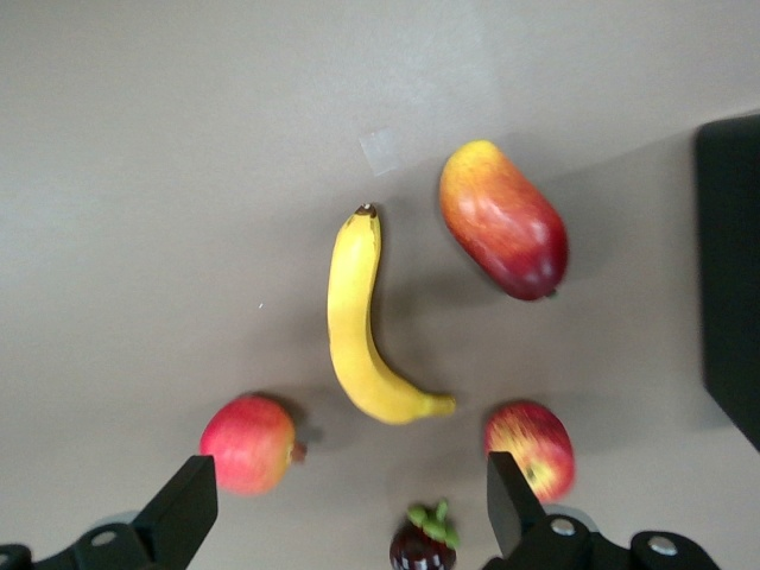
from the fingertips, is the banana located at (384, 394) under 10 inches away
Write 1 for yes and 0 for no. 1
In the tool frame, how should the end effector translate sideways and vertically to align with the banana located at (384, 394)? 0.4 inches right; 1.6 inches down
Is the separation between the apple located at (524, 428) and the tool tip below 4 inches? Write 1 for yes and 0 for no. 0
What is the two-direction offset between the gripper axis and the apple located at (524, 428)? 4.7 inches right; 2.4 inches down
